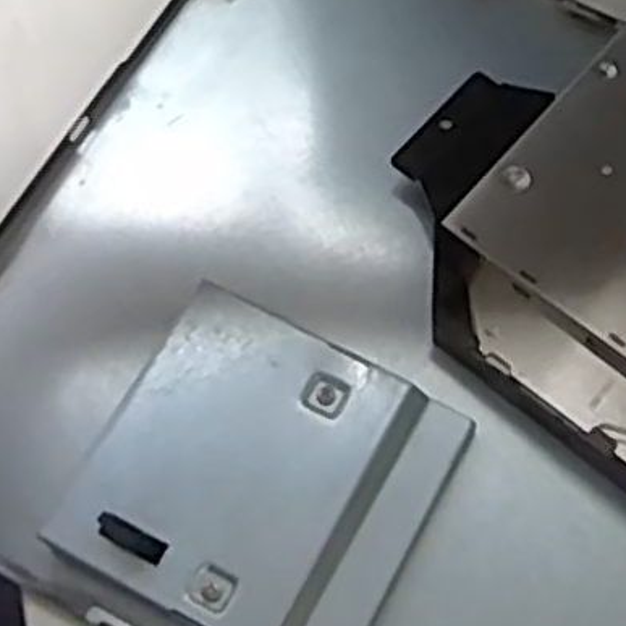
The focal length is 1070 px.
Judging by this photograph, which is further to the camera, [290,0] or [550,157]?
[290,0]

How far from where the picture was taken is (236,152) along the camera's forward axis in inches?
15.07

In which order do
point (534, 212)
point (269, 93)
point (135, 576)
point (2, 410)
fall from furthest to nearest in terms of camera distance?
point (2, 410) → point (269, 93) → point (534, 212) → point (135, 576)

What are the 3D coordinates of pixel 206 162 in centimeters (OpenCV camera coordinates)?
(-3.7, -5.3, 38.3)

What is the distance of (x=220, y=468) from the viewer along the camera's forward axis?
0.320 m

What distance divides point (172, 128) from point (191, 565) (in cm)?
15.9

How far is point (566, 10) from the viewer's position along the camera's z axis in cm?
39.5

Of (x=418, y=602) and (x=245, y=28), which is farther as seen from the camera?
(x=245, y=28)

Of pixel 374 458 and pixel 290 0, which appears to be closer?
pixel 374 458

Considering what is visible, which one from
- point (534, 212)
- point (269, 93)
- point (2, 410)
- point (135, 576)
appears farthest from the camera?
point (2, 410)

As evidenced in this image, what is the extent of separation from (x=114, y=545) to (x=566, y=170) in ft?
0.608

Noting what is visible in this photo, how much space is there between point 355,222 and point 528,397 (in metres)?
0.089

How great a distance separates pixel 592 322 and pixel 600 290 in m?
0.012

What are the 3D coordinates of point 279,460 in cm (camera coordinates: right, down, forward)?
(-1.0, 4.4, 31.9)

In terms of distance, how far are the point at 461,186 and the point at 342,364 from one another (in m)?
0.074

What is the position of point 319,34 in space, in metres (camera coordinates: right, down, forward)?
(0.003, -0.102, 0.398)

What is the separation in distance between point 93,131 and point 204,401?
0.119m

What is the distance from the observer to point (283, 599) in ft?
0.985

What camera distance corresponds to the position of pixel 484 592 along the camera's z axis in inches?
12.46

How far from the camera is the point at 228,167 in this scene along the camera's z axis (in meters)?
0.382

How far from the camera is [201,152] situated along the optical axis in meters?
0.384

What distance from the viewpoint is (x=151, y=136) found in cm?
38.7

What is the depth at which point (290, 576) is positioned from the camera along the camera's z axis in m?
0.303
